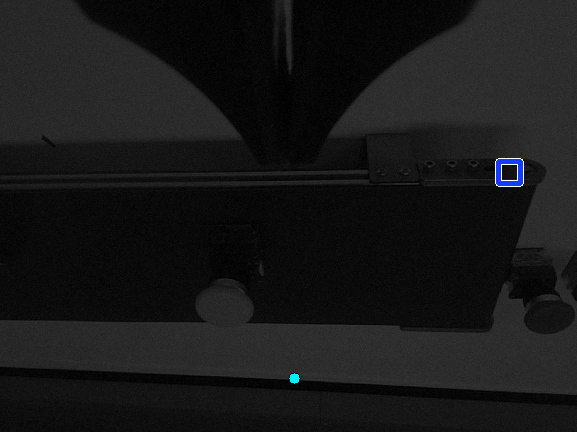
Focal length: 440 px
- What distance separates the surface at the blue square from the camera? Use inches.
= 11.7
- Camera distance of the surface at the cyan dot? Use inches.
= 23.1
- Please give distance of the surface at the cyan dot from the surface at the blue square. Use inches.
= 15.6
